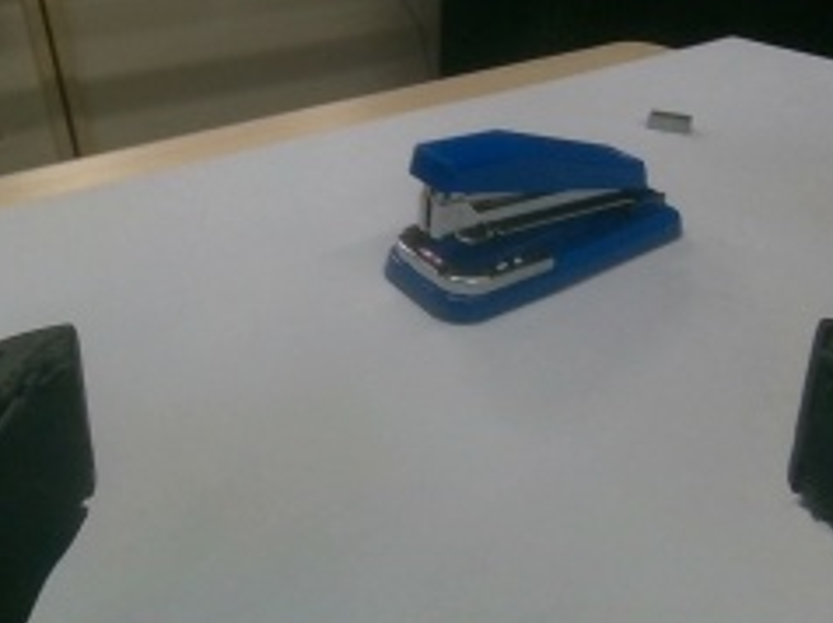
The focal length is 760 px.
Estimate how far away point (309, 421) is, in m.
0.244
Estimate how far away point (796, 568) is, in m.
0.195
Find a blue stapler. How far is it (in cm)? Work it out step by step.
Position in the image: (540, 208)
Opposite edges: (391, 257), (634, 159)
Size in pixels = √((634 - 391)² + (257 - 159)²) = 262 px
Physical size ≈ 11.3 cm
Distance = focal length × physical size / size in pixels = 760 × 11.3 / 262 = 32.8 cm
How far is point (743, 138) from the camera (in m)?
0.443
